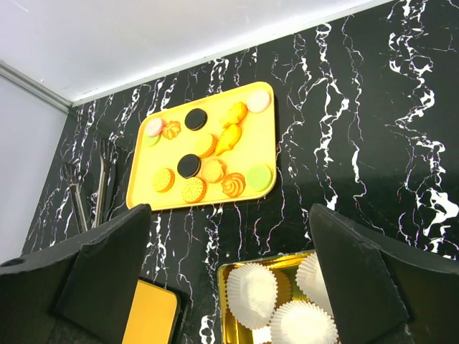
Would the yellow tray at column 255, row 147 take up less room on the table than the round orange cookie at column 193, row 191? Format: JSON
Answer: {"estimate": "no"}
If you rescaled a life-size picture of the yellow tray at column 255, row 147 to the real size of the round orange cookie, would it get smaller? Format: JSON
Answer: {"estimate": "yes"}
